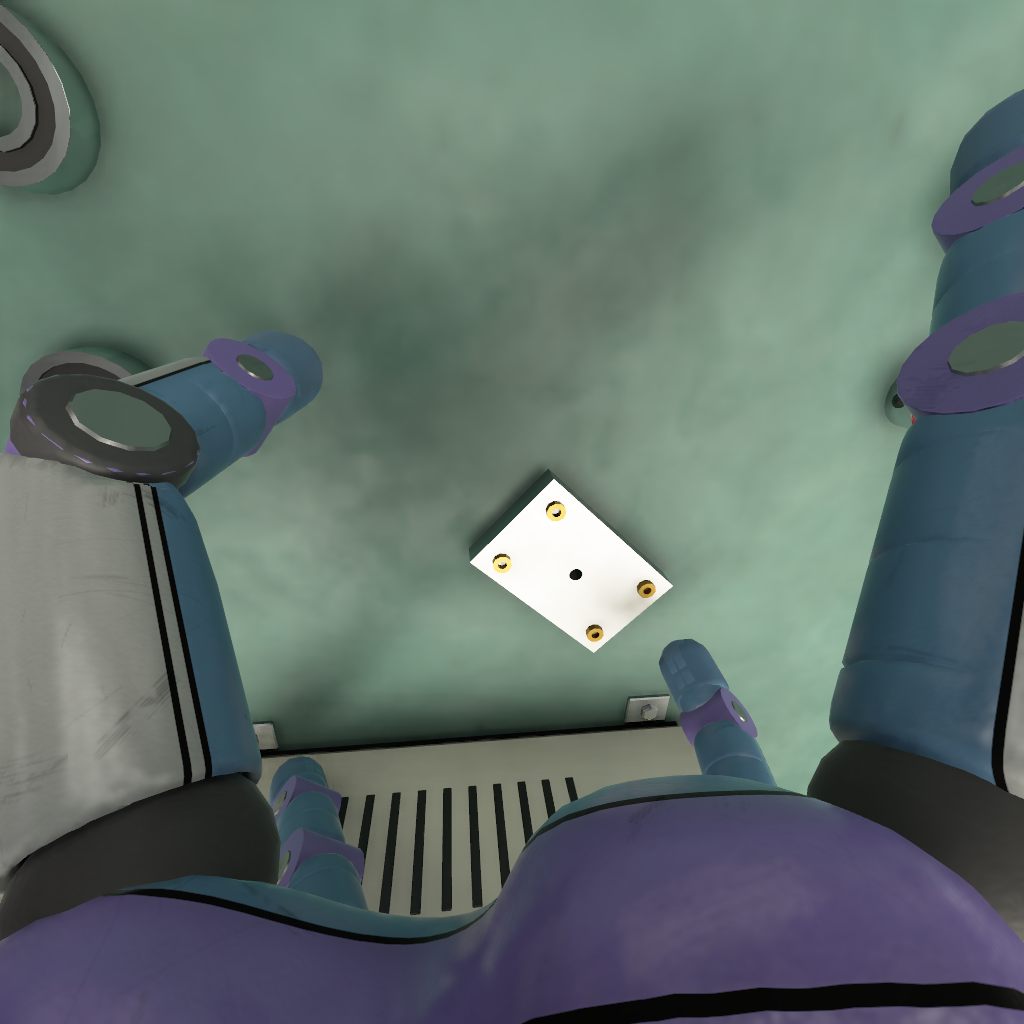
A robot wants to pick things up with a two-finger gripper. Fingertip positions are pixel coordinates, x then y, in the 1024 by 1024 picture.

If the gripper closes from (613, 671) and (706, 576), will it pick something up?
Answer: No

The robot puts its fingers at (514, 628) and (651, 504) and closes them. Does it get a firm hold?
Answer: Yes

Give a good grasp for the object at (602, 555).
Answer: [[516, 613], [630, 508]]

